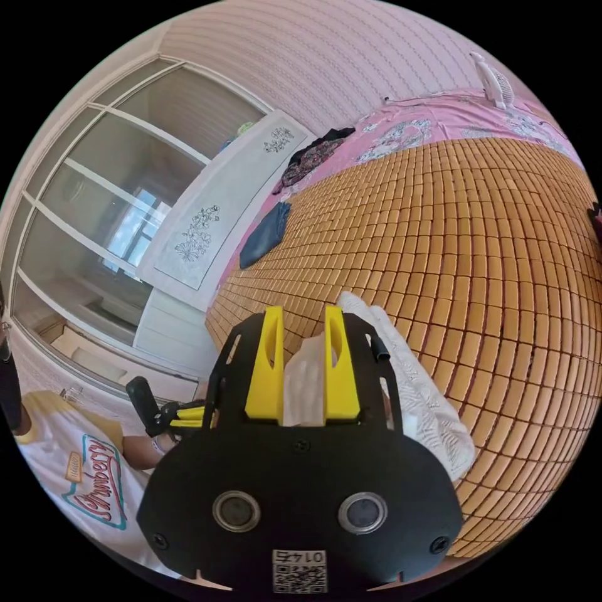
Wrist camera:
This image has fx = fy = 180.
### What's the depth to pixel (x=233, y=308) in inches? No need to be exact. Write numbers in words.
Twenty-seven inches

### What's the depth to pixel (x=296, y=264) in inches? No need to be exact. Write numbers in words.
Nineteen inches

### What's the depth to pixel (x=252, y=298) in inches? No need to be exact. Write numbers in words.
Twenty-three inches

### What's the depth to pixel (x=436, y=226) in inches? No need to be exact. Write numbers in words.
Nine inches

